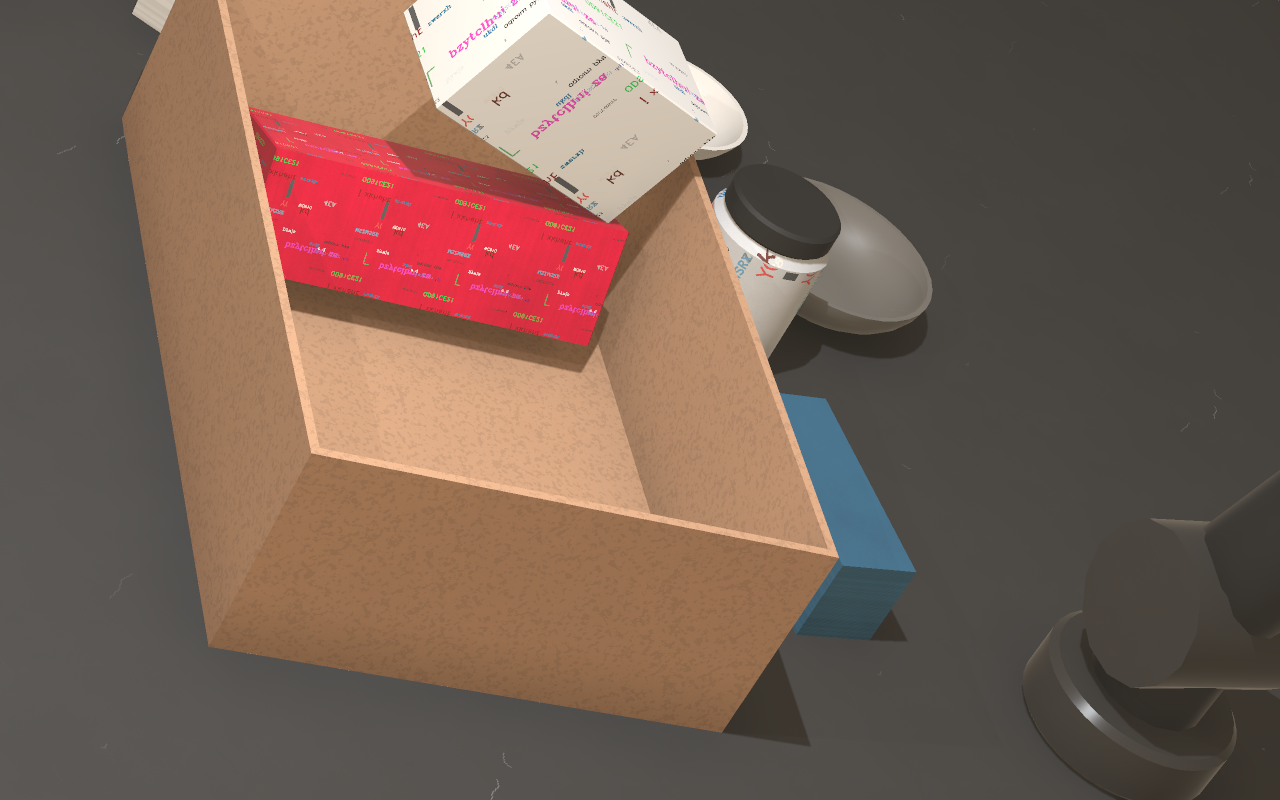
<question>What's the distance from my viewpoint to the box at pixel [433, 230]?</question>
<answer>Approx. 1.65 m</answer>
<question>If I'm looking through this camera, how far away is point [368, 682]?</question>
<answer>Approx. 1.48 m</answer>
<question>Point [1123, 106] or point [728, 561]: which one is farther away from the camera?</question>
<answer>Point [1123, 106]</answer>
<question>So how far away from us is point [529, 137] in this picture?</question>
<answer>Approx. 1.63 m</answer>
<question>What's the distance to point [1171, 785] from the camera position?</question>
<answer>Approx. 1.66 m</answer>
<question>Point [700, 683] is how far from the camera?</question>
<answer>Approx. 1.54 m</answer>
